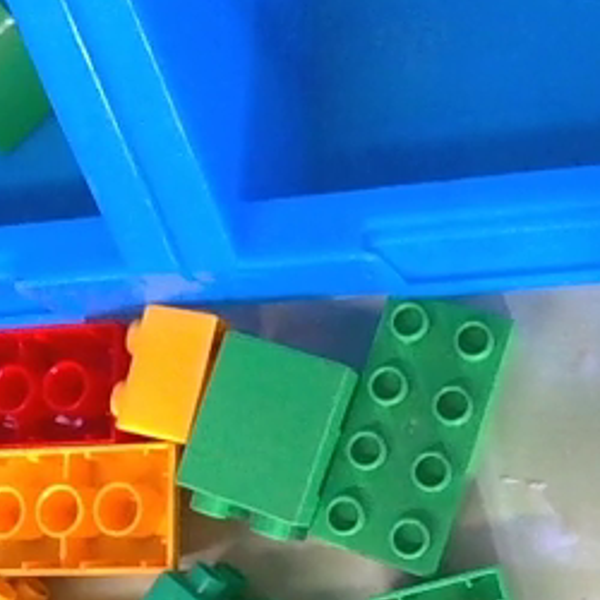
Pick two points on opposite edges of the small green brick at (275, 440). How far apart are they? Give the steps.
Physical span: about 3.3 cm
Edge pixels: (198, 414), (328, 458)
Span in the image = sqrt((328 - 198)^2 + (458 - 414)^2) = 137 px
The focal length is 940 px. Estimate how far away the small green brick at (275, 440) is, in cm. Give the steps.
Distance from the camera = focal length * physical span / span in the image = 940 * 3.3 / 137 = 22.6 cm
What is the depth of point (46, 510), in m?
0.236
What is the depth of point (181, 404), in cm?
22.3
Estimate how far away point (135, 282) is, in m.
0.210
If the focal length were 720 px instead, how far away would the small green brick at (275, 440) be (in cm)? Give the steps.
Distance from the camera = focal length * physical span / span in the image = 720 * 3.3 / 137 = 17.3 cm
